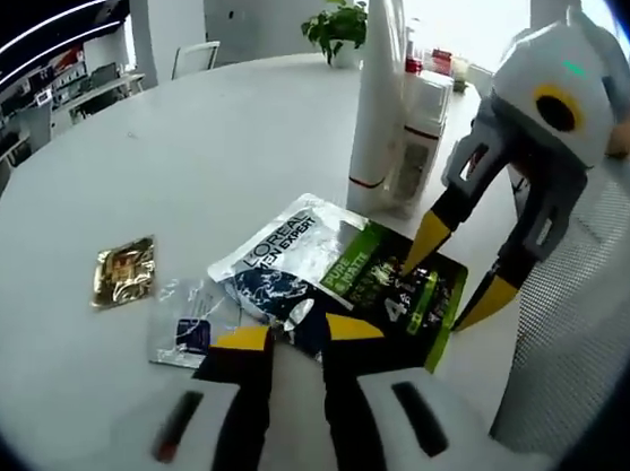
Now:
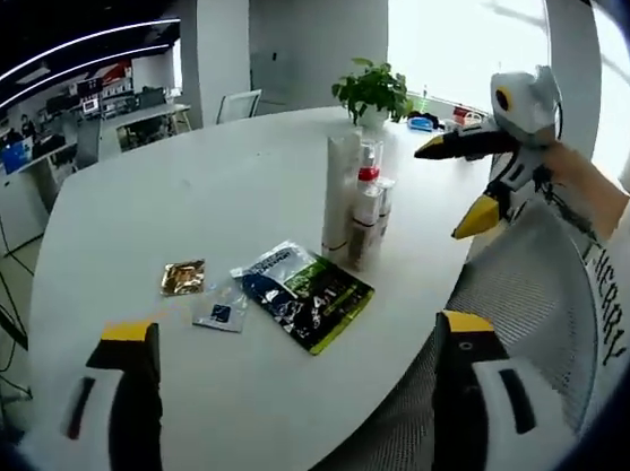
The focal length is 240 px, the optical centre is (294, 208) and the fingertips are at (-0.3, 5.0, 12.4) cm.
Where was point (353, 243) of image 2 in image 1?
[404, 170]
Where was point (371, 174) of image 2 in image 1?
[417, 65]
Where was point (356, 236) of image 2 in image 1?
[410, 158]
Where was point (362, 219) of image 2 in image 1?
[425, 127]
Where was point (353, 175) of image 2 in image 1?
[401, 63]
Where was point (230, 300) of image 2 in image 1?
[205, 307]
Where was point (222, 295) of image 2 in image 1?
[189, 298]
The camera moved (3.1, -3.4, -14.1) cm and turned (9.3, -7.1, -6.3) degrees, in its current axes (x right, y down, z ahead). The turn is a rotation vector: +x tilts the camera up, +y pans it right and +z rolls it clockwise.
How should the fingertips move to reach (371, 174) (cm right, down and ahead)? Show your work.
Same point in image 1: (417, 65)
Lens distortion: too large to triangulate
Depth ≈ 29.1 cm
Right of the camera ≈ 9.7 cm
Down from the camera ≈ -4.3 cm
From the fingertips = (right, down, depth) - fingertips = (9.7, -4.3, 29.1) - (-0.3, 5.0, 12.4) = (10.0, -9.3, 16.7) cm
Between the fingers? no
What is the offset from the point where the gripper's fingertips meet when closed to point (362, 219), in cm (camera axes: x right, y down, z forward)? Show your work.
Same point in image 1: (425, 127)
Lens distortion: too large to triangulate
Depth ≈ 27.6 cm
Right of the camera ≈ 8.0 cm
Down from the camera ≈ 1.3 cm
From the fingertips = (right, down, depth) - fingertips = (8.0, 1.3, 27.6) - (-0.3, 5.0, 12.4) = (8.3, -3.7, 15.2) cm
Between the fingers? no
